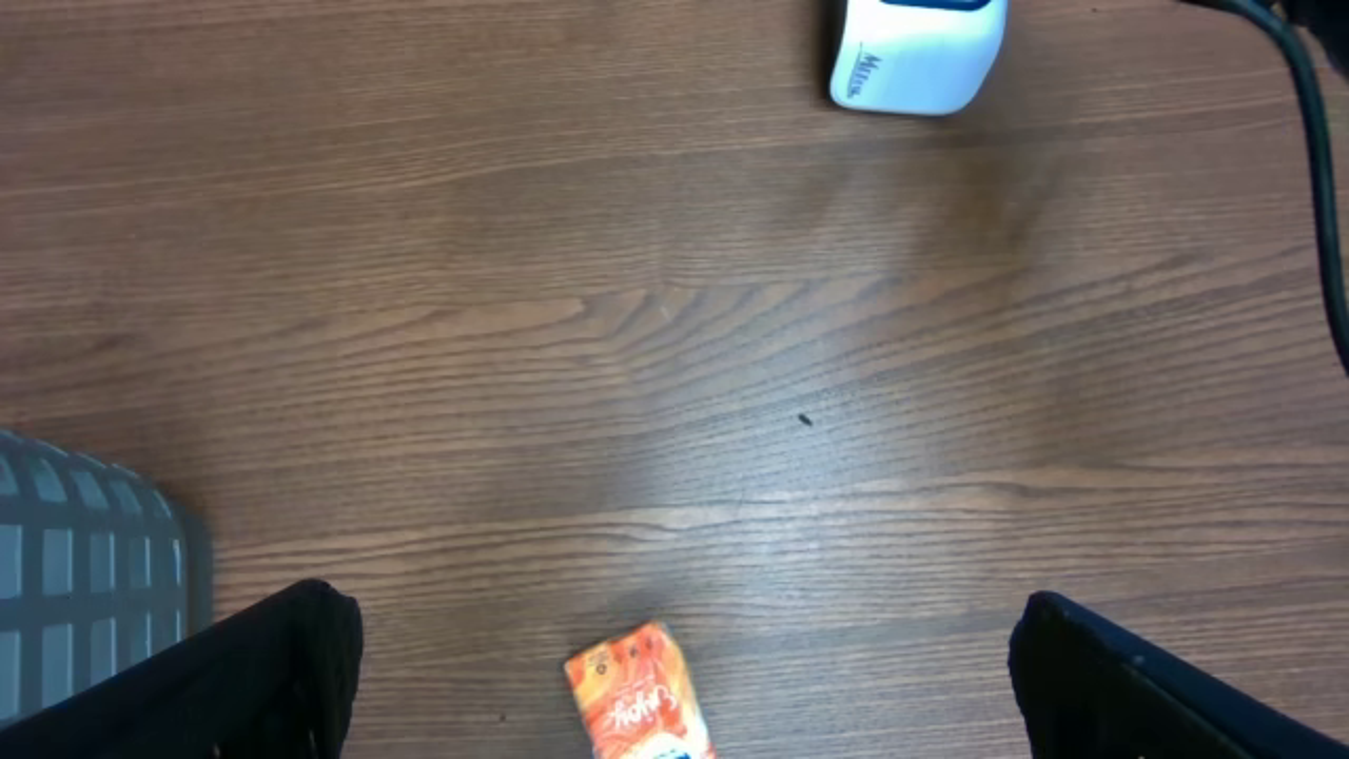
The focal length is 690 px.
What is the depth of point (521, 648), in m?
0.35
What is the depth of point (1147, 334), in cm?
40.0
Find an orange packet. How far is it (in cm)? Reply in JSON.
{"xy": [629, 673], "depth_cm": 32.1}
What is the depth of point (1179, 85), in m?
0.44
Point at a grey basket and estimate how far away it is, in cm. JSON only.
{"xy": [106, 551], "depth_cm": 26.1}
